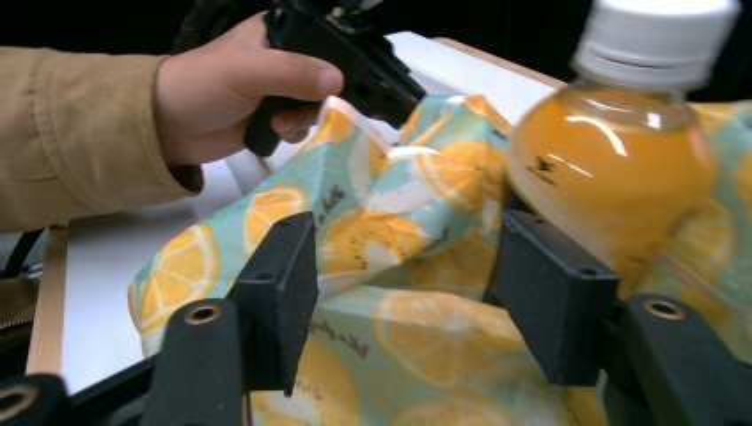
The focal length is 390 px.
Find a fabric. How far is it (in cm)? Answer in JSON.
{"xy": [78, 146], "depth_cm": 22.6}
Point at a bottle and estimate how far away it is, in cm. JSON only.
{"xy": [612, 162], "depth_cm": 10.5}
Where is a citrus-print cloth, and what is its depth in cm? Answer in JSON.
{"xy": [415, 359], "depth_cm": 13.4}
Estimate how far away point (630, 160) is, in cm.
10.4
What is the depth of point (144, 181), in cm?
24.5
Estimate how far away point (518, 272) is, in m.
0.090
